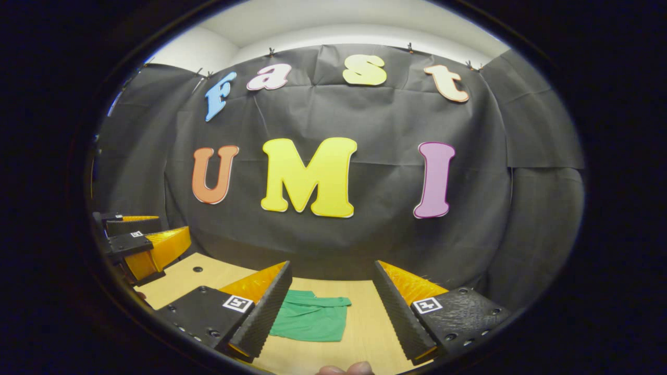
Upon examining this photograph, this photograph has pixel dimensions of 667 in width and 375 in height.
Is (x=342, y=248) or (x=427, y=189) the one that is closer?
(x=427, y=189)

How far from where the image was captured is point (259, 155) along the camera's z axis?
22.80 inches

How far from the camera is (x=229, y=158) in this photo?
0.59 m

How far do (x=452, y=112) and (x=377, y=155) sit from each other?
45.2 centimetres

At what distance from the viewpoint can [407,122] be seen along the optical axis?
21.69 inches

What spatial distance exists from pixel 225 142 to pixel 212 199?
0.29m

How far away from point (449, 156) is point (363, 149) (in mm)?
334

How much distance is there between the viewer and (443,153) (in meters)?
0.51

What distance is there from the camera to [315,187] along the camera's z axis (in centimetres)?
56.6

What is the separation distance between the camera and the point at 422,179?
1.705 feet

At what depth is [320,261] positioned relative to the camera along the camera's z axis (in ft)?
1.94

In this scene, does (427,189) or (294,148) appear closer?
(427,189)

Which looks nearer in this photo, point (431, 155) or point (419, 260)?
point (431, 155)

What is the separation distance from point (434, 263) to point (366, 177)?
0.51m

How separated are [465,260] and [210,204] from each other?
1150 mm

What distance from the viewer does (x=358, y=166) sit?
0.55 m

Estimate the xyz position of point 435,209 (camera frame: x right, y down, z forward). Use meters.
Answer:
(0.362, 0.070, 0.517)

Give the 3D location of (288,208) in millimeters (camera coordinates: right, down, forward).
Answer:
(-164, 65, 577)

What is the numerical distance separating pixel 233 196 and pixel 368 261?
0.60 meters

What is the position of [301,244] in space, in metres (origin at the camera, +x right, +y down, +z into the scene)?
(-0.120, 0.213, 0.574)

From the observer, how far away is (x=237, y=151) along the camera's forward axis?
587 mm
